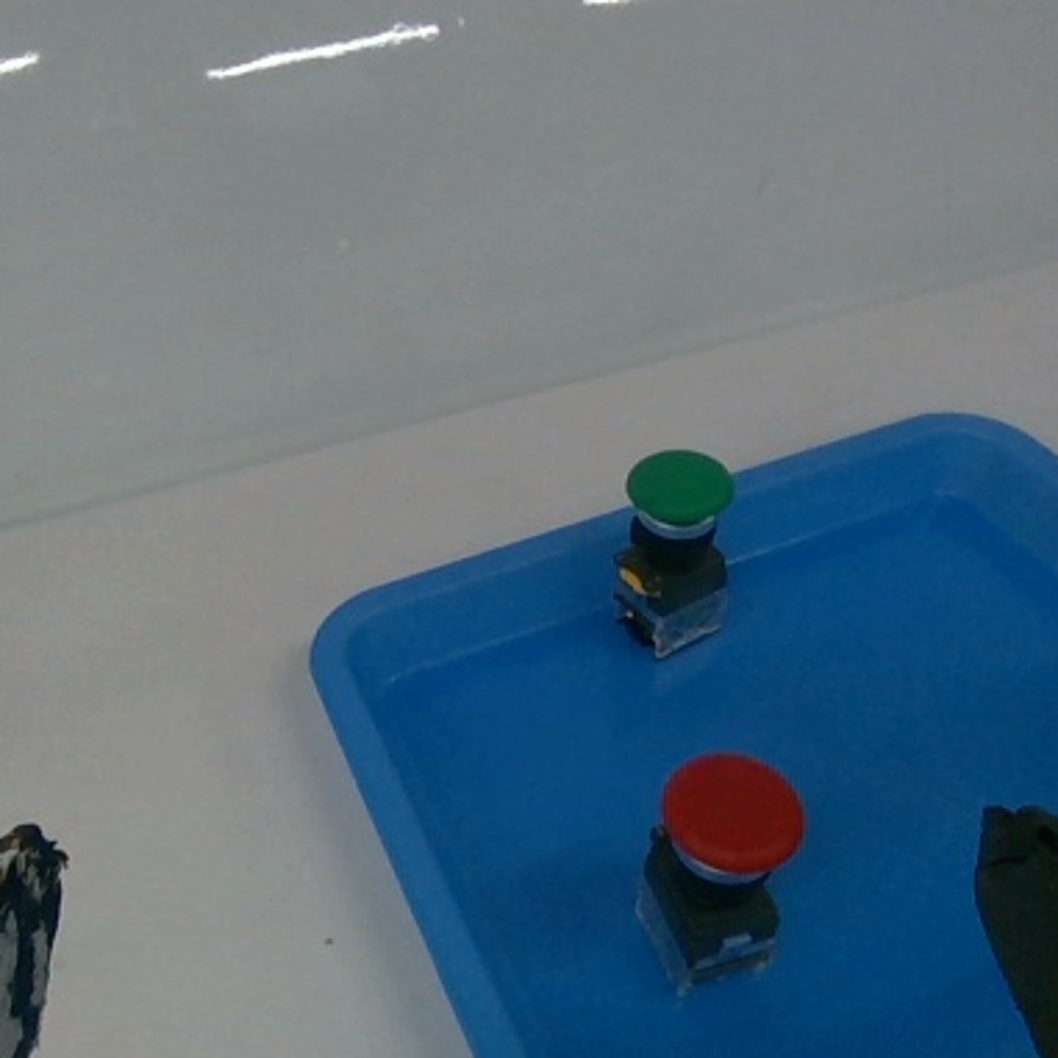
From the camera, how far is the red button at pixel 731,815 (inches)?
12 in

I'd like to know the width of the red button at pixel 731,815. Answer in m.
0.04 m

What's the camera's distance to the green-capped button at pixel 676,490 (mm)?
396 mm

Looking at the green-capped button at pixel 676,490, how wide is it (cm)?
4 cm

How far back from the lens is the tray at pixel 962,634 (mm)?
437 mm

